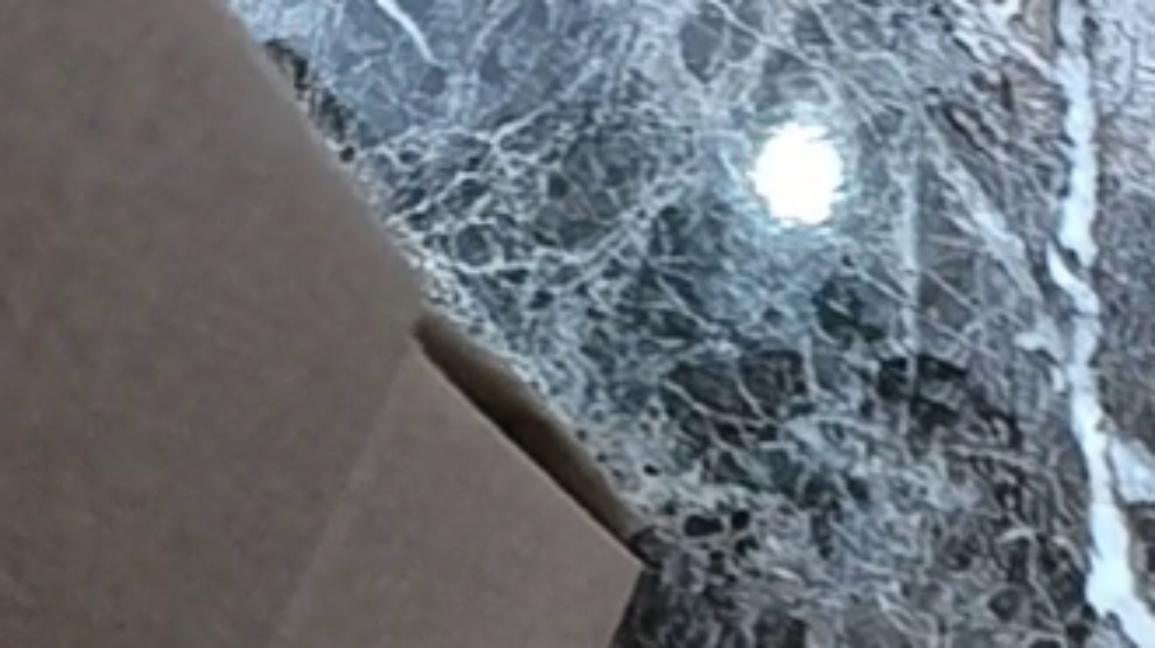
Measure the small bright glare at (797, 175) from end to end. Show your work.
True size ~ 1.4 cm
Endpoints: (754, 175), (841, 175)
Size in pixels = 841 - 754 = 87 px
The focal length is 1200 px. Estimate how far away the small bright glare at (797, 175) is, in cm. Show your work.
Distance from the camera = focal length * true size / size in pixels = 1200 * 1.4 / 87 = 19.3 cm
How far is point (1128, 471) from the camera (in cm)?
16.3
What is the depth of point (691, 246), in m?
0.194
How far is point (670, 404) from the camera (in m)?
0.185
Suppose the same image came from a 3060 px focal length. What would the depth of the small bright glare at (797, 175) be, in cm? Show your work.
Distance from the camera = focal length * true size / size in pixels = 3060 * 1.4 / 87 = 49.2 cm
